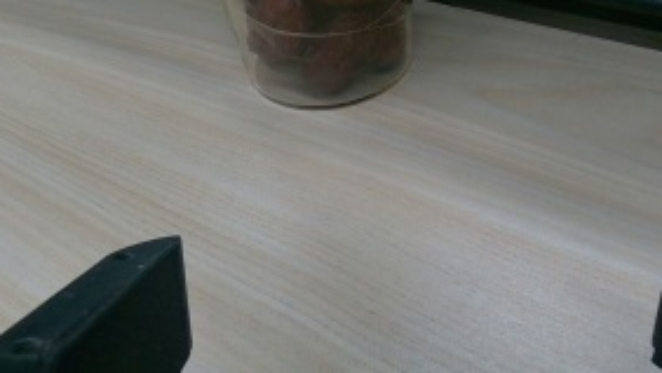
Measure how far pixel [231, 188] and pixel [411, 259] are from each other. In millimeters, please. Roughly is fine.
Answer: 64 mm.
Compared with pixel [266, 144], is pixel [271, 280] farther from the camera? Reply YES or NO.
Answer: NO.
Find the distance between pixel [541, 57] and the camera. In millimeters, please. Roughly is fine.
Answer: 191 mm.
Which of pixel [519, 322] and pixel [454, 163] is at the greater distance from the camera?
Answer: Pixel [454, 163].
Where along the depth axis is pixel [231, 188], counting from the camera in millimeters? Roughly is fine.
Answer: 168 mm.
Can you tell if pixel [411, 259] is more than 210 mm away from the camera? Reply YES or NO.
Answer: NO.
